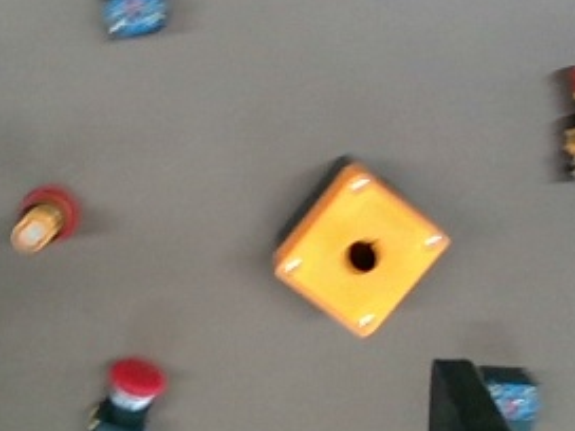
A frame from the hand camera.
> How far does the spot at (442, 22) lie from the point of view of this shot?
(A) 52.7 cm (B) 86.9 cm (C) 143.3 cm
(A)
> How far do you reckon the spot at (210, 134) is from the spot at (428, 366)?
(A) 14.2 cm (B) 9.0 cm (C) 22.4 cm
(C)
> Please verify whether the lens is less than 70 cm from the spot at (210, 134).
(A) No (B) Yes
(B)
